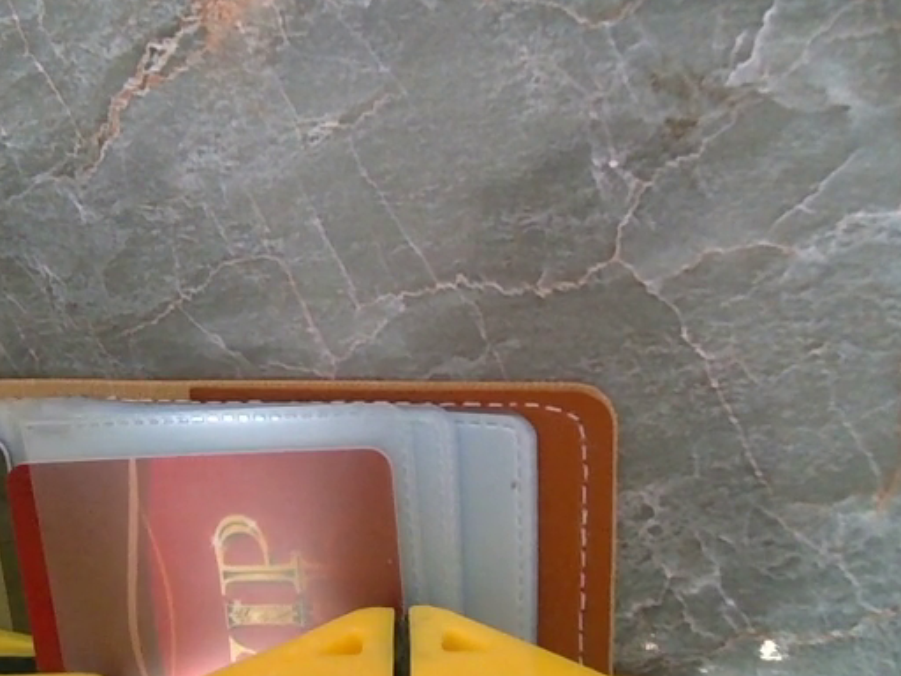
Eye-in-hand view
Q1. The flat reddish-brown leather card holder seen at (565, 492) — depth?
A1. about 3 inches

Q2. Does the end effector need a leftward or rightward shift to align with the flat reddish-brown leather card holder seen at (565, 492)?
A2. right

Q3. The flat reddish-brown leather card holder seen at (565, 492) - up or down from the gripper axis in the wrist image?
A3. up

